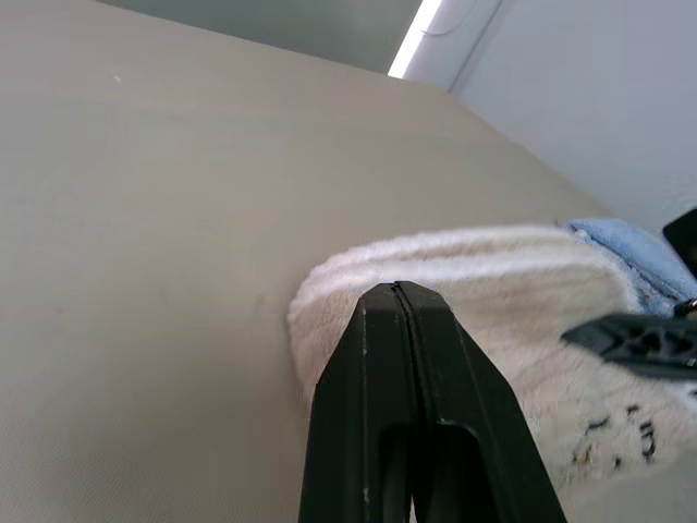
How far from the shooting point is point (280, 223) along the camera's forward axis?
0.804 ft

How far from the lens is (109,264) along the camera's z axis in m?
0.177

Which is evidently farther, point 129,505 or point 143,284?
point 143,284

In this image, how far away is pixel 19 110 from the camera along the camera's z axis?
0.745ft

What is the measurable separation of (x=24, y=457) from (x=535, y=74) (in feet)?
2.983

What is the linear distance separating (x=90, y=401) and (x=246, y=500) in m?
0.058

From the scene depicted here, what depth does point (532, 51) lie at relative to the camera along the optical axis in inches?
31.40

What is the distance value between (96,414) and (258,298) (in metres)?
0.081

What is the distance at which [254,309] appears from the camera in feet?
0.622

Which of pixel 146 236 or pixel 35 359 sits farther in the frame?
pixel 146 236

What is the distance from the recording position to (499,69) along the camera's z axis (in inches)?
32.91

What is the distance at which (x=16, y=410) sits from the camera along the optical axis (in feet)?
0.406

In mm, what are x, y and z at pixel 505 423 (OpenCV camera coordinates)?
(22, 23, 60)

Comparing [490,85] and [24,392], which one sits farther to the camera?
[490,85]

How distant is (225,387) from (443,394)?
0.114m

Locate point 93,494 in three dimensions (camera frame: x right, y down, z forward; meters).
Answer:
(-0.070, 0.063, 0.115)

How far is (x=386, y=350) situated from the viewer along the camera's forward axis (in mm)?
67

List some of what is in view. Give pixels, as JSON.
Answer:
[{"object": "cloth", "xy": [489, 295]}]
